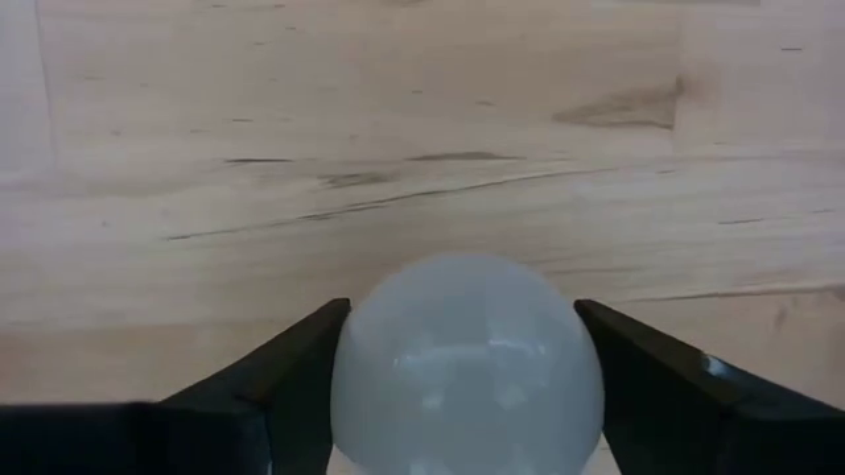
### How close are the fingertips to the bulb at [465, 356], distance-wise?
1.3 in.

